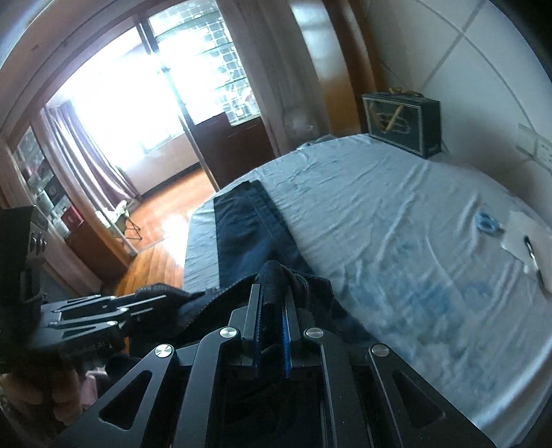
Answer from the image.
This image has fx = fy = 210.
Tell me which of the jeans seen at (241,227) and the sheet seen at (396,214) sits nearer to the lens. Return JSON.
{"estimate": "sheet"}
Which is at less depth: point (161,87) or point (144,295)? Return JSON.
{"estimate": "point (144,295)"}
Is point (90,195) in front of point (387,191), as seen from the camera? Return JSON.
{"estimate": false}
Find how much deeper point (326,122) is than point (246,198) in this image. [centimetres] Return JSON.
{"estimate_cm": 78.5}
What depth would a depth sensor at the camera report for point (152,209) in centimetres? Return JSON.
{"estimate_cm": 320.9}
